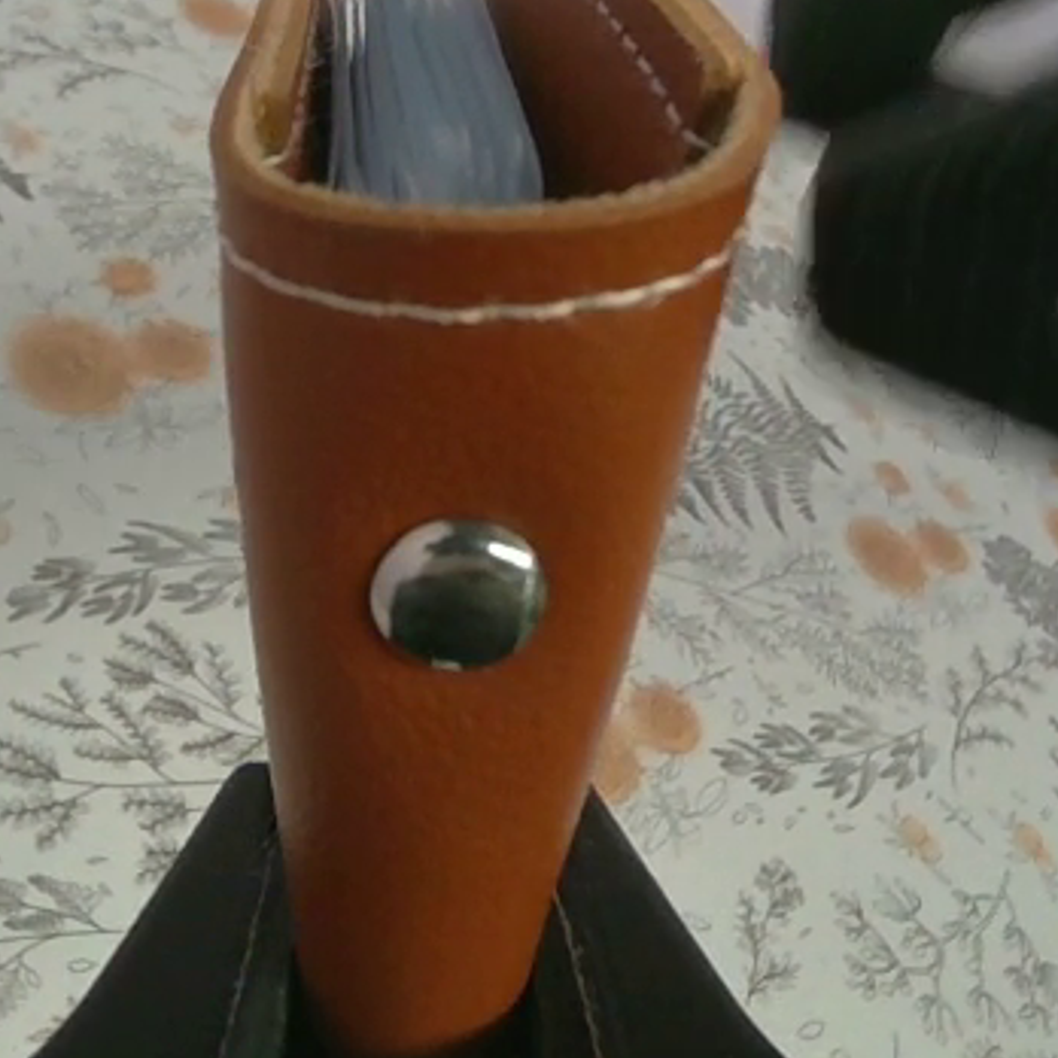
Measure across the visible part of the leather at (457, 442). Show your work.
Actual span ≈ 1.9 cm
Endpoints: (230, 379), (669, 502)
Apparent span = √((669 − 230)² + (502 − 379)²) = 456 px
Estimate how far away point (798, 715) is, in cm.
49.0
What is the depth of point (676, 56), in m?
0.063
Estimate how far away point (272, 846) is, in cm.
8.2
